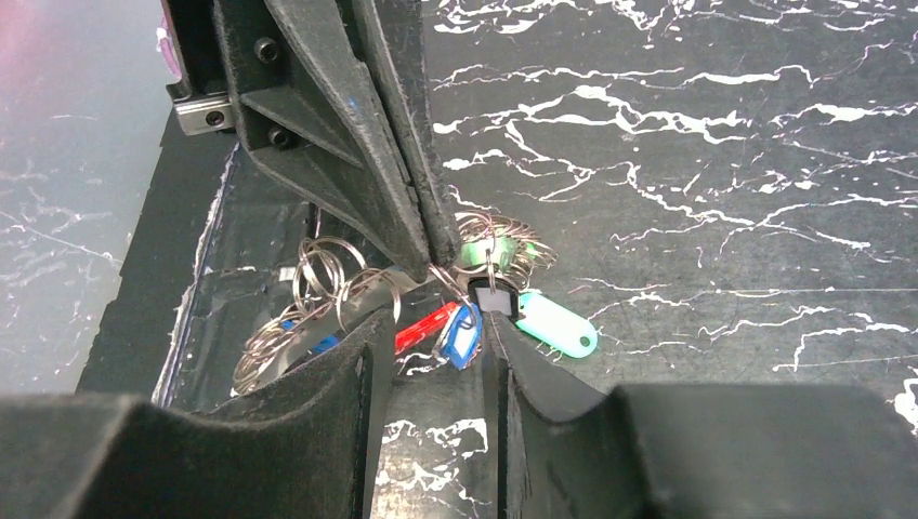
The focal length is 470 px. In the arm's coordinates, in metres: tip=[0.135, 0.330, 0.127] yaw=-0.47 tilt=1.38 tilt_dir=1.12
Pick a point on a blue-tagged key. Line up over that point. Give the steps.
Blue-tagged key: at (463, 332)
Where the gripper would land: (462, 399)
Gap right in the picture ≈ 0.009 m
Gap up in the picture ≈ -0.001 m
Picture right, in the arm's axes = (cos(yaw), sin(yaw)) = (cos(-0.47), sin(-0.47)) = (0.892, -0.453)
Picture up, in the arm's axes = (-sin(yaw), cos(yaw)) = (0.453, 0.892)
Move = gap right · picture right + gap up · picture up = 0.009 · (0.892, -0.453) + (-0.001) · (0.453, 0.892) = (0.008, -0.005) m
New position = tip + move = (0.135, 0.330) + (0.008, -0.005) = (0.143, 0.325) m
Distance to move = √(0.008² + (-0.005)²) = 0.009 m
Already lined up (within 0.02 m)? 0.009 < 0.02, so yes
